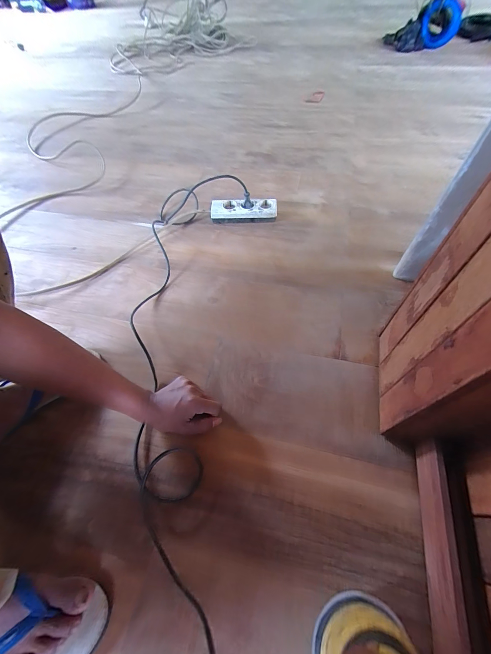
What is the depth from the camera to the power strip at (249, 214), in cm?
80.0
